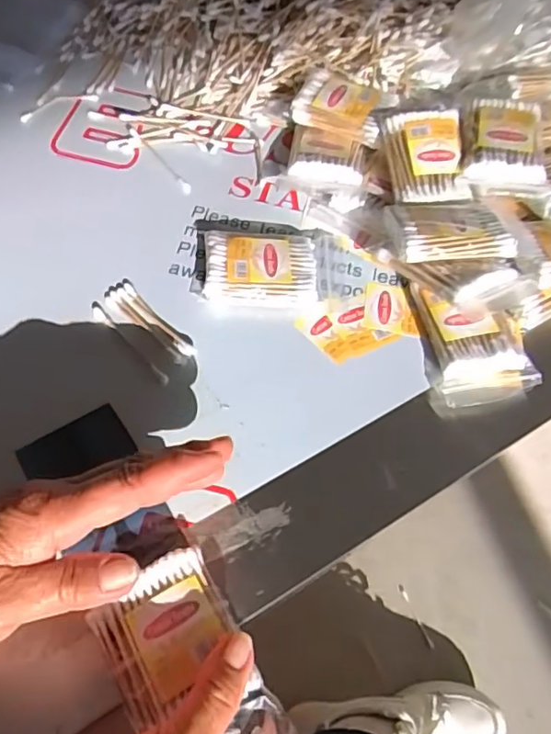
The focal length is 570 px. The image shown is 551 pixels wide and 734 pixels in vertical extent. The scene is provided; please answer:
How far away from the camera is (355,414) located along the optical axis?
36.3 centimetres

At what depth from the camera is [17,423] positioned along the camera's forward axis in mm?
357

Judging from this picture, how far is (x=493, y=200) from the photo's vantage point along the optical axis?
1.391 feet

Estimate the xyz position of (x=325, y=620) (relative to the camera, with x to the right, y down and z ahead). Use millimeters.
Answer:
(63, 325, 746)

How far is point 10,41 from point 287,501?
455 mm

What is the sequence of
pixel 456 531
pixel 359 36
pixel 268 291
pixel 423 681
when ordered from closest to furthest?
pixel 268 291, pixel 359 36, pixel 423 681, pixel 456 531

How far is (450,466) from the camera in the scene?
354 millimetres

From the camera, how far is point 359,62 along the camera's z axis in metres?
0.478

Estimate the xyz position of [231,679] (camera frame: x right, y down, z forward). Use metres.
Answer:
(-0.020, 0.139, 0.258)

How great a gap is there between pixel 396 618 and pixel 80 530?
61.0cm

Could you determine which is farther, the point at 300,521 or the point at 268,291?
the point at 268,291

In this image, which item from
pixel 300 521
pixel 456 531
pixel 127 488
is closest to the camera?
pixel 127 488

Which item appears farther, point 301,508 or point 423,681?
point 423,681

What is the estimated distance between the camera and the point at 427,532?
2.524 ft

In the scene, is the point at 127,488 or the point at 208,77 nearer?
the point at 127,488

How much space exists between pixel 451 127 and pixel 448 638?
61.0 cm

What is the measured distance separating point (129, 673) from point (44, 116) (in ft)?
1.349

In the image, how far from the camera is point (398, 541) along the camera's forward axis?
0.768m

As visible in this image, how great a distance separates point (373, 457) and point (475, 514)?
522 millimetres

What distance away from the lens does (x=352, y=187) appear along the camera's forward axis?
1.396 ft

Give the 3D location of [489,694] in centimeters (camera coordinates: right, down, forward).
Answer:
(26.1, 39.9, 71.7)

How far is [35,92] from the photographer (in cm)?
47.4

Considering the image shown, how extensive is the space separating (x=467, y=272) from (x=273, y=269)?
5.03 inches
